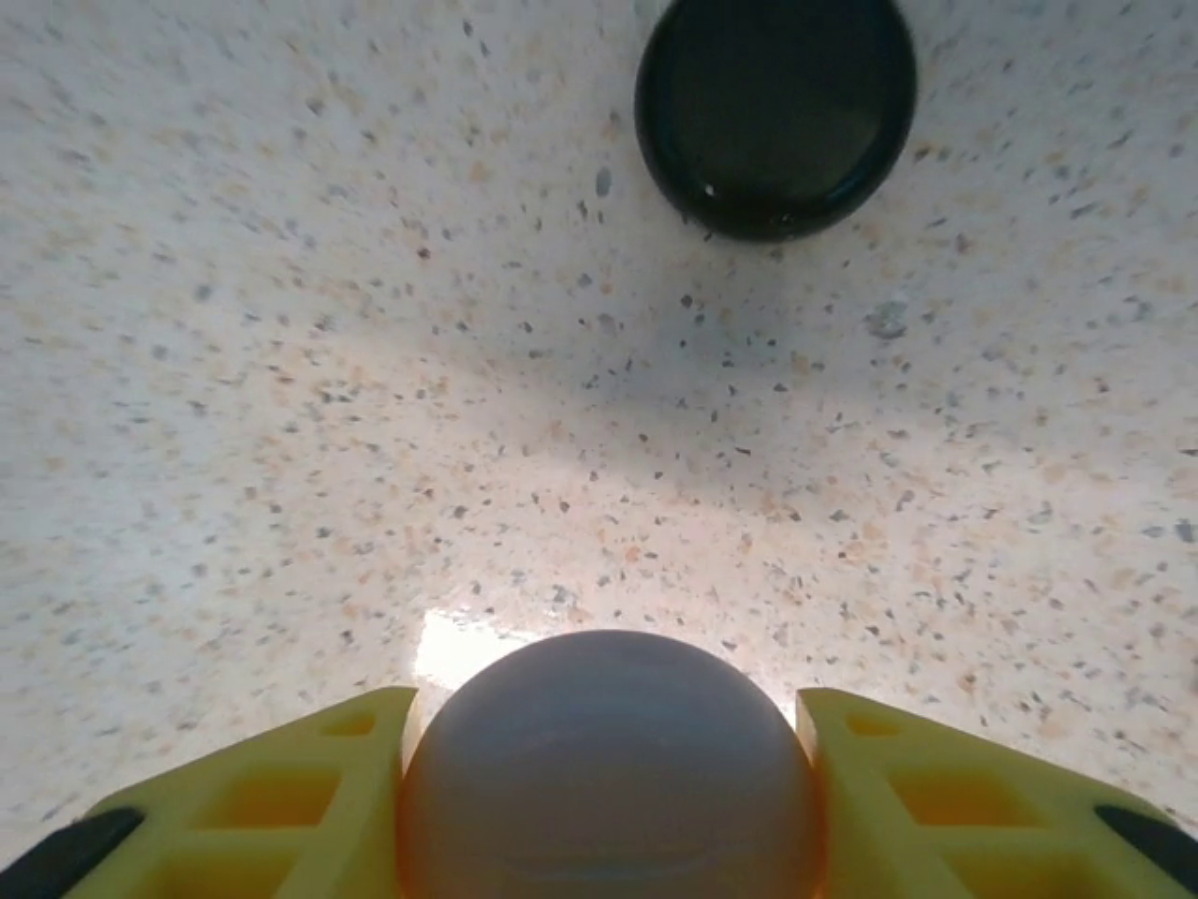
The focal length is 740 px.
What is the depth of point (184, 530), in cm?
17.9
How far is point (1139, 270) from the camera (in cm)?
13.8
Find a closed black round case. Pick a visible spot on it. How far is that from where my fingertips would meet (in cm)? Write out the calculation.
Where the fingertips would meet: pixel (612, 729), depth ≈ 9.3 cm
Closed black round case: pixel (775, 109), depth ≈ 12.4 cm
Forward = object depth − fingertip depth = 12.4 − 9.3 = 3.1 cm
Right of the fingertips ≈ 2.8 cm
Down from the fingertips ≈ -9.4 cm
Total distance = √(forward² + right² + down²) = √(3.1² + 2.8² + (-9.4)²) = 10.3 cm
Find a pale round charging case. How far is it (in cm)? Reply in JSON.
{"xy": [609, 770], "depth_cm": 7.2}
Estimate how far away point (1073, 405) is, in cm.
14.4
